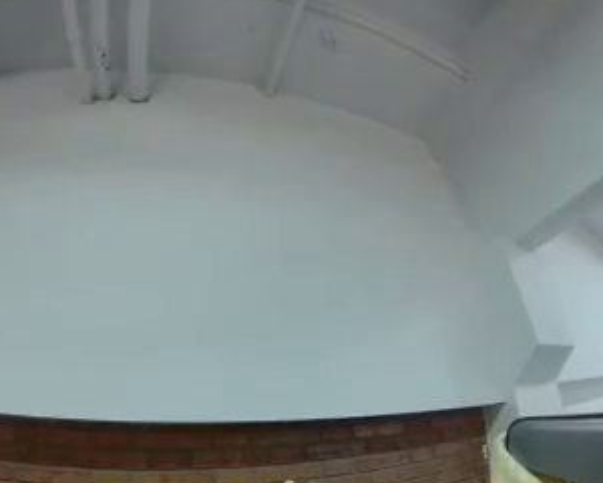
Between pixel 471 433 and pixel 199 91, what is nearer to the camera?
pixel 471 433

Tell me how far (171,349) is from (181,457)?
0.323 meters

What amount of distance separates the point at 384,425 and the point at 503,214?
1.199 m

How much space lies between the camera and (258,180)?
1262 mm

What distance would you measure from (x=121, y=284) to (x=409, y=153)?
172.5 centimetres

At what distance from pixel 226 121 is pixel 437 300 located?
4.061ft

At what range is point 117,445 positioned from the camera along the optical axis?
626 millimetres

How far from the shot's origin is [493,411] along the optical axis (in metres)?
1.090

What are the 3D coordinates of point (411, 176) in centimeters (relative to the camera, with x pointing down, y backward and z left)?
(-38.7, -174.2, -61.2)

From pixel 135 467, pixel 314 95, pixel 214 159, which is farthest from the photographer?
pixel 314 95

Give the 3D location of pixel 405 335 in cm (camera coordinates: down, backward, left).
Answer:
(33.5, -107.4, -39.5)

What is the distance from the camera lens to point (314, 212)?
4.145 ft

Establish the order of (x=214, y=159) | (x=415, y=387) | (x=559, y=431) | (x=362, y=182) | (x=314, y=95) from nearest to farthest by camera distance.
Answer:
(x=559, y=431) → (x=415, y=387) → (x=214, y=159) → (x=362, y=182) → (x=314, y=95)

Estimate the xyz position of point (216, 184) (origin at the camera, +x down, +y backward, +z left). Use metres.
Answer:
(-0.226, -1.172, 0.320)

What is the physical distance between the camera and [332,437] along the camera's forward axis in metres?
0.852

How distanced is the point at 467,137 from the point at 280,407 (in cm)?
181.4

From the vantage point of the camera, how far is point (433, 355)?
1.072 m

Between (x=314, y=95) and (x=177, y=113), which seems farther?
(x=314, y=95)

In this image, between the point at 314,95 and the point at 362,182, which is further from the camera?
the point at 314,95

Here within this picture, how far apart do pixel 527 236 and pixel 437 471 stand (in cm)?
115.5

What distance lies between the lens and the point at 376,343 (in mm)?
1007

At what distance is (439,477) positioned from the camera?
883 millimetres

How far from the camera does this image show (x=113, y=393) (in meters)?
0.635
